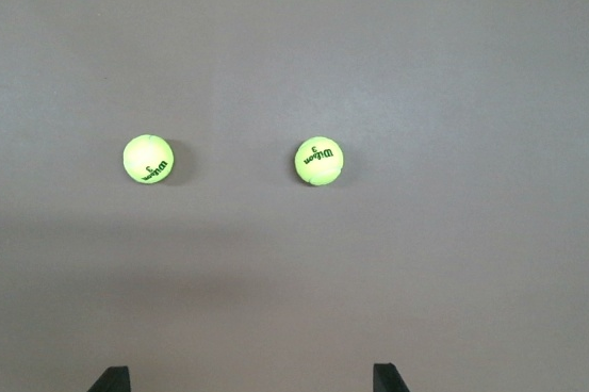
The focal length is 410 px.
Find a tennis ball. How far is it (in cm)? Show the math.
Location: (147, 153)
Endpoints: (124, 159), (173, 159)
Apparent size = 173 - 124 = 49 px
Physical size ≈ 6.5 cm
Distance from the camera = focal length · physical size / apparent size = 410 · 6.5 / 49 = 54.4 cm
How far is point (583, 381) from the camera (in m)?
0.67
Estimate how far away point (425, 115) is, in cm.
61.0
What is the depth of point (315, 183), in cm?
58.2
